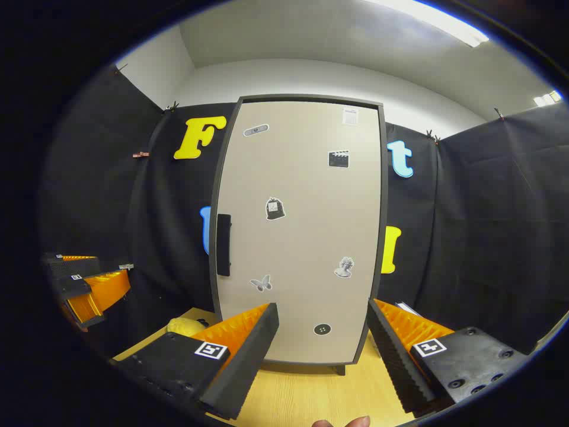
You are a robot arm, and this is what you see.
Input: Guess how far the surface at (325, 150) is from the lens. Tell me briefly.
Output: The surface at (325, 150) is at a depth of 40.2cm.
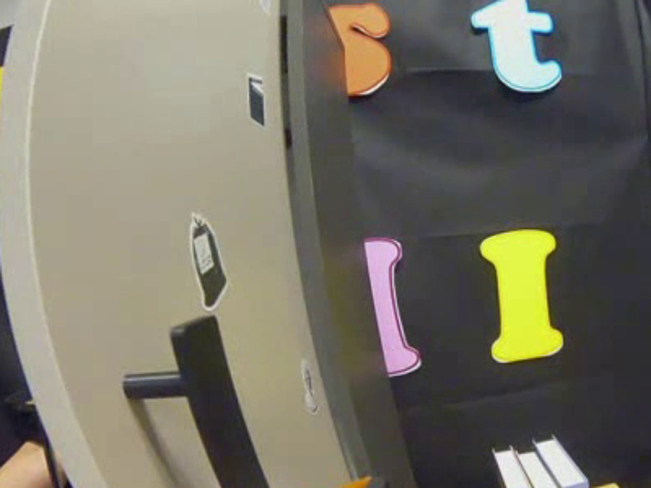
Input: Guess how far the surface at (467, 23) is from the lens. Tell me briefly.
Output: The surface at (467, 23) is at a depth of 111.7cm.
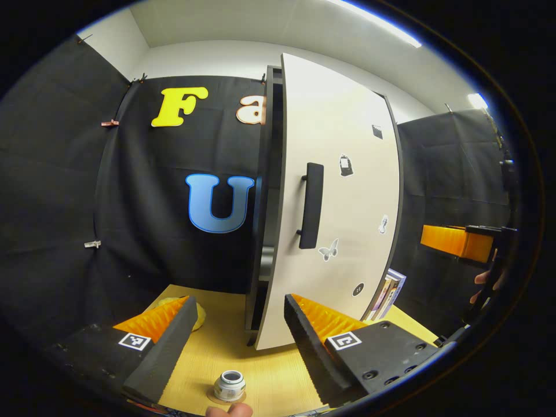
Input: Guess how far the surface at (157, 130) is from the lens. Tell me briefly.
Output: The surface at (157, 130) is at a depth of 70.5cm.
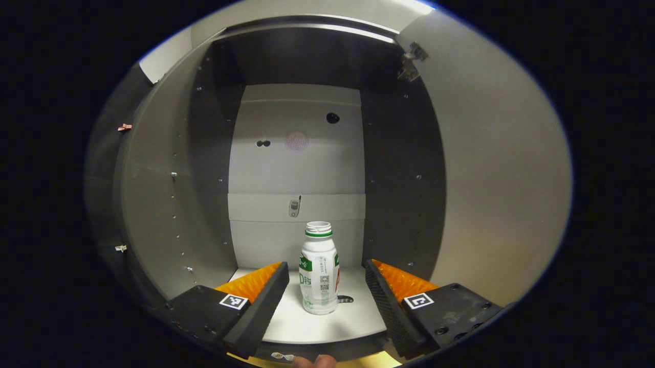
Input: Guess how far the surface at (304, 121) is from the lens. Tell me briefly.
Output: The surface at (304, 121) is at a depth of 40.0cm.
